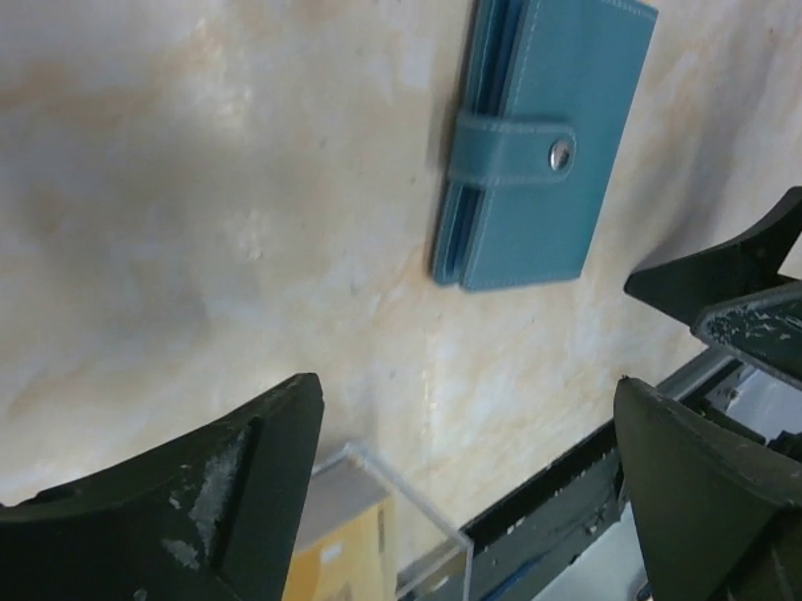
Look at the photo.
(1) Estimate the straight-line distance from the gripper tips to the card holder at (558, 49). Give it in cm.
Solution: 11 cm
